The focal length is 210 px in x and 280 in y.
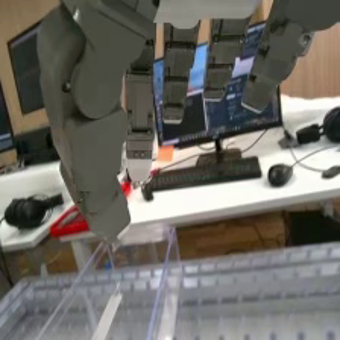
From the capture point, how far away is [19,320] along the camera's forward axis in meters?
0.31

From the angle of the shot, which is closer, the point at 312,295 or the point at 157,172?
the point at 312,295

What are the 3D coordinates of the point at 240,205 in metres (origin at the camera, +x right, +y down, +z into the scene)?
(0.189, 0.076, 0.575)

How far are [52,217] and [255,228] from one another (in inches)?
60.50

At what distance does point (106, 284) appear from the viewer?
0.32 metres

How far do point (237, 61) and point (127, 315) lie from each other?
2.734ft

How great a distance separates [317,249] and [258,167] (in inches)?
18.38

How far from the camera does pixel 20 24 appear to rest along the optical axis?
268.4cm

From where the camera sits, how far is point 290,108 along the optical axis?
0.88 metres

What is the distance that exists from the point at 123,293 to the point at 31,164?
108.2cm

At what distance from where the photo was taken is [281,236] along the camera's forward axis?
1607mm

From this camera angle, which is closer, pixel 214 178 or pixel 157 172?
pixel 214 178

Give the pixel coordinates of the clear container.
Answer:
(161, 292)

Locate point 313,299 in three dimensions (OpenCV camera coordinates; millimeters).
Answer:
(152, 106, 222)

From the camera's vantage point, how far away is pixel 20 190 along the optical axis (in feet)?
3.20

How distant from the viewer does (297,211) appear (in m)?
0.93

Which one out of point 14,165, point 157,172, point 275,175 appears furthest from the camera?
point 14,165

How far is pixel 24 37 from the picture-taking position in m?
1.16
